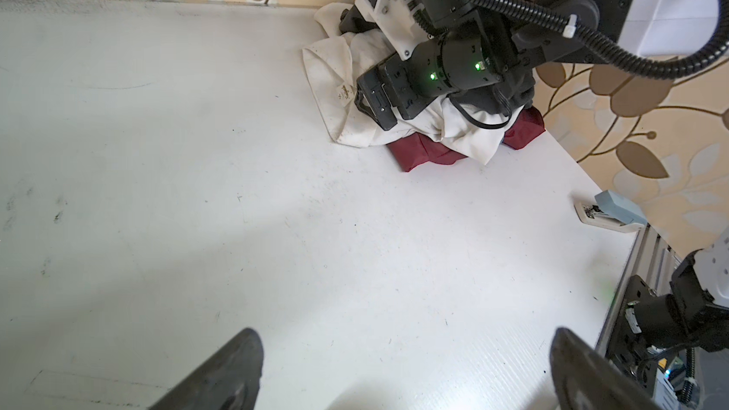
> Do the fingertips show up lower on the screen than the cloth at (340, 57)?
yes
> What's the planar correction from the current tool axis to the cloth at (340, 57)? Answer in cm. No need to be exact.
left 10 and up 5
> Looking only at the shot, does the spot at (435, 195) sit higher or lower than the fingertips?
higher
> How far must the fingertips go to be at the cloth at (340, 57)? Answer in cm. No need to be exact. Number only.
42
